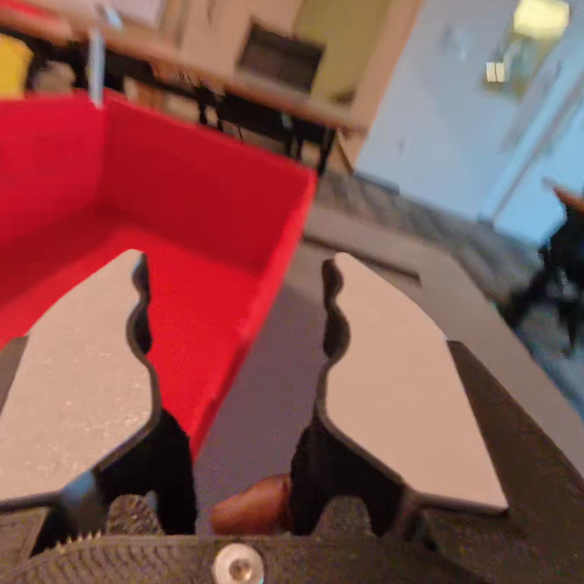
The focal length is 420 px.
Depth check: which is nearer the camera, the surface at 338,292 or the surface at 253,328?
The surface at 338,292.

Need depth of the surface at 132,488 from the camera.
Approx. 6.9 cm.

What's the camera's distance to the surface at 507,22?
Approx. 411.3 cm.

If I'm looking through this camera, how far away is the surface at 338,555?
Approx. 5.3 cm.

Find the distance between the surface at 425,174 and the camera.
Approx. 477.0 cm.

